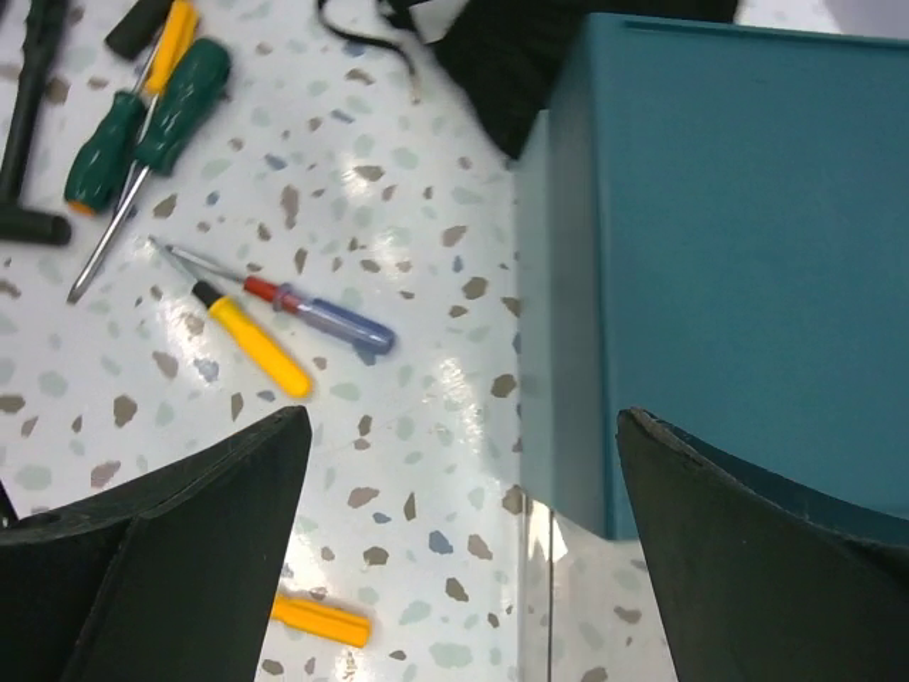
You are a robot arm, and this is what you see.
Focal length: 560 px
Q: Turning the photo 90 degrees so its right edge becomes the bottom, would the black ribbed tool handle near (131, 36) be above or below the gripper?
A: above
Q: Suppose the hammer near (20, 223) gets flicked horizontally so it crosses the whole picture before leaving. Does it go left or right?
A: right
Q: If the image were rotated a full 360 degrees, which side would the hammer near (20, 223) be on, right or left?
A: left
